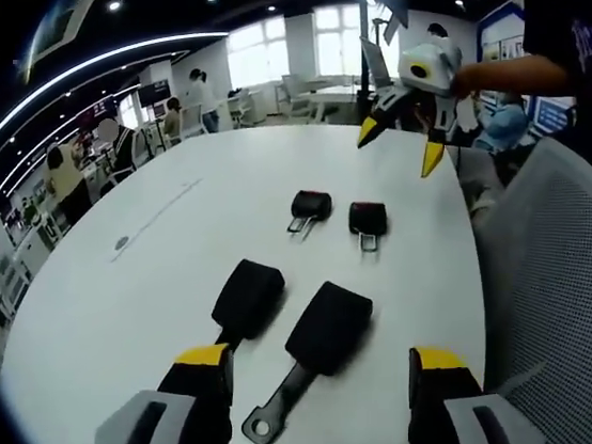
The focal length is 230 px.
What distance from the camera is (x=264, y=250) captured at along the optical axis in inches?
11.39

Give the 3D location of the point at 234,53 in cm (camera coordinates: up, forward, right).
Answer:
(369.3, 381.7, -143.5)

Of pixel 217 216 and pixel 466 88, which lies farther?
pixel 217 216

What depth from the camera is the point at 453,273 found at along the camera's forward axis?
210mm

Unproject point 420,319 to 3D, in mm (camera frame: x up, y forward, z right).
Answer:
(-94, 180, 120)

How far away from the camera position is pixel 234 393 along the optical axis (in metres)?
0.15

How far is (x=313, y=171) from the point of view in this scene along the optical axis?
445 mm

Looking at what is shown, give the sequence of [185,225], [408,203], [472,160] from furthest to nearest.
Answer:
[472,160]
[185,225]
[408,203]

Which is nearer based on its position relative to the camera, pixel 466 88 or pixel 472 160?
pixel 466 88

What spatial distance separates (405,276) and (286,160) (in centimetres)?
37.8

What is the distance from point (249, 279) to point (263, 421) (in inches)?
5.35

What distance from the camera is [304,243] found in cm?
28.8

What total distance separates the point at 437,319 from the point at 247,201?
1.109 ft

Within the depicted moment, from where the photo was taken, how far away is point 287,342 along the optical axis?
17.1 centimetres

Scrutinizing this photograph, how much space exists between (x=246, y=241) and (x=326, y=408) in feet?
0.76

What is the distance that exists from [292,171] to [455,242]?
332 millimetres

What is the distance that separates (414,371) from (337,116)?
2323 mm

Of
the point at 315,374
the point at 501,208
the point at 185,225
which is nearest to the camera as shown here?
the point at 315,374

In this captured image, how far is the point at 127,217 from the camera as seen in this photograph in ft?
1.49

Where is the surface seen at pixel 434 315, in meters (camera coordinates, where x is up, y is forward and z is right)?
(-0.092, 0.179, 0.136)

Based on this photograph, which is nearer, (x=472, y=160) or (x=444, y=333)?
(x=444, y=333)

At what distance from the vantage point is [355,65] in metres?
3.10

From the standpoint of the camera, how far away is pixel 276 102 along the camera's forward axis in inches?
143.82
